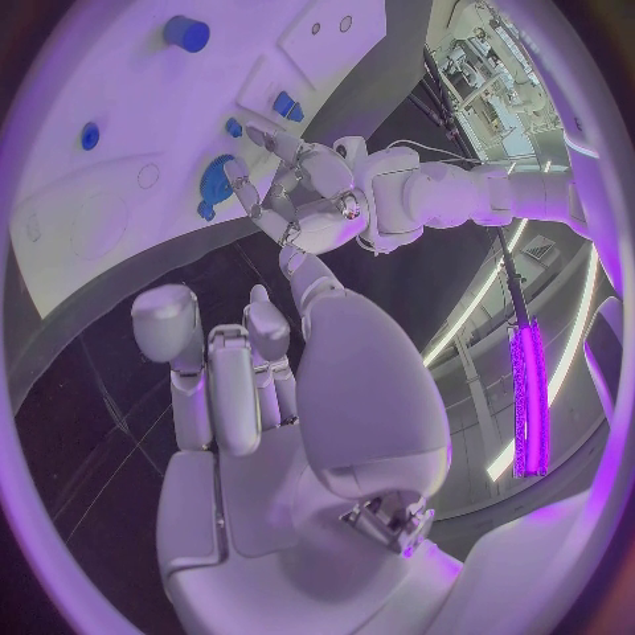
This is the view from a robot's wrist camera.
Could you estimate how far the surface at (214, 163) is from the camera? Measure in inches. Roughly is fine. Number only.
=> 7
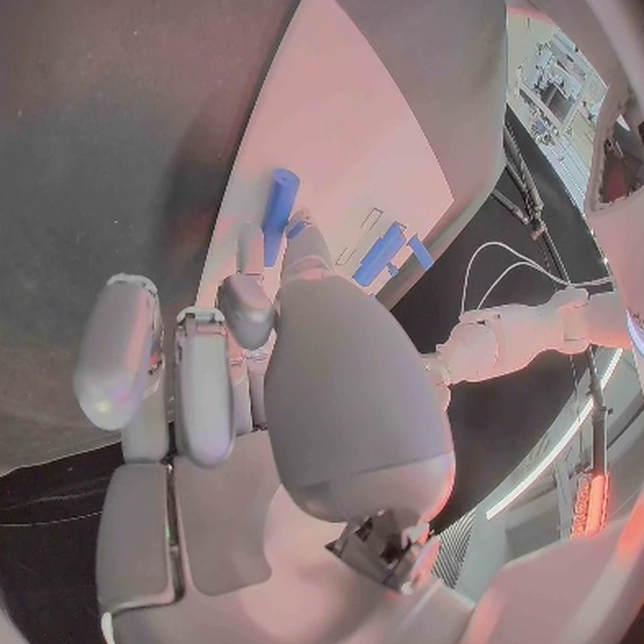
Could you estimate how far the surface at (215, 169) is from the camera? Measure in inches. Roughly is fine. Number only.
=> 3
